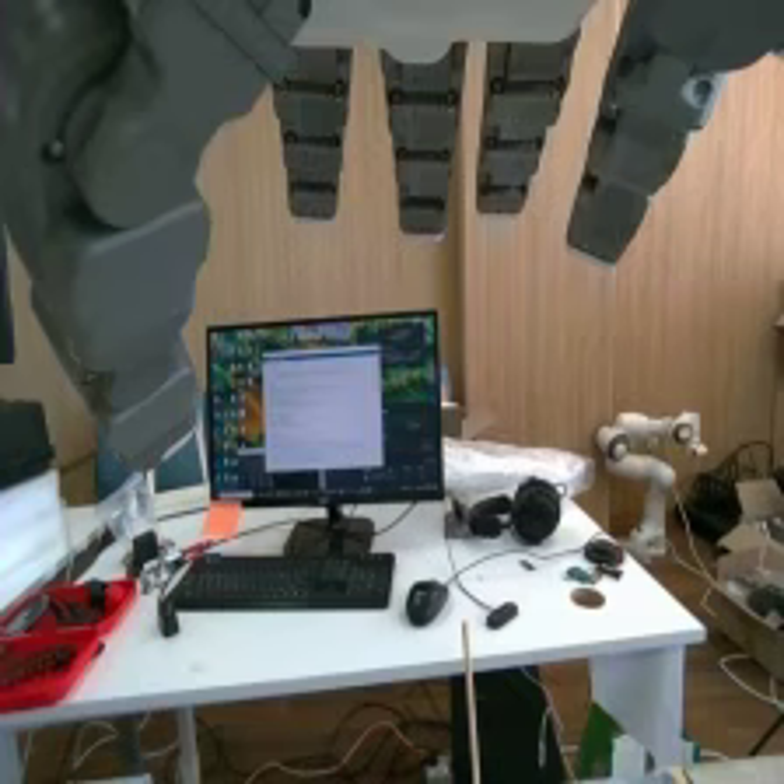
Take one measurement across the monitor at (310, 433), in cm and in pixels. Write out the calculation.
Physical span ≈ 54.1 cm
Edge pixels: (212, 438), (440, 428)
Span in pixels = sqrt((440 - 212)^2 + (438 - 428)^2) = 228 px
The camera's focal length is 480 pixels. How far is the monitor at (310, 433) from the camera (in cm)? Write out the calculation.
Distance from the camera = focal length * physical span / span in pixels = 480 * 54.1 / 228 = 113.9 cm
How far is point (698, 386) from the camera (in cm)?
275.2
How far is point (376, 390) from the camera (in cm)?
110.5
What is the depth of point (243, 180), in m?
2.521
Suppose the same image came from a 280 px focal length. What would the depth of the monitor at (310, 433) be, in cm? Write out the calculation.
Distance from the camera = focal length * physical span / span in pixels = 280 * 54.1 / 228 = 66.4 cm
